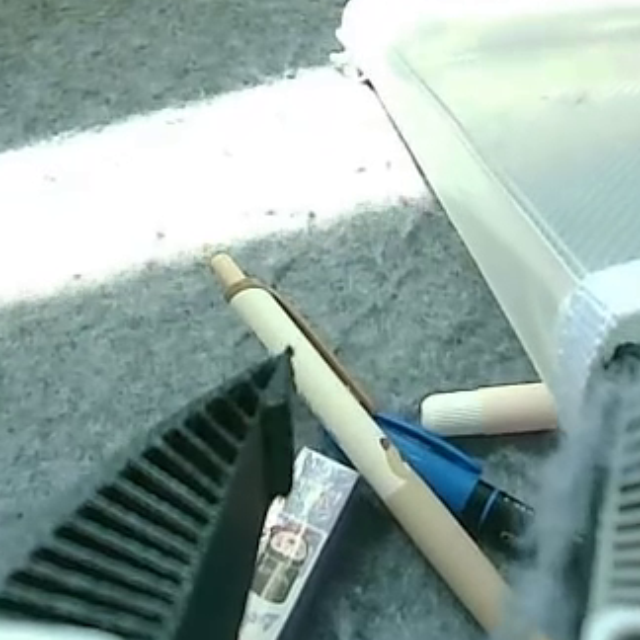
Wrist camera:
[request] What is the real-world size of the blue pen at (492,516) at its longest, in cm?
[reply] 4.9 centimeters
[request] How far does the camera sit from the blue pen at (492,516), in cm?
[reply] 21.6 centimeters
[request] How far off is the tan pen at (445,544) from whoever took this picture, in cm?
[reply] 20.7 centimeters
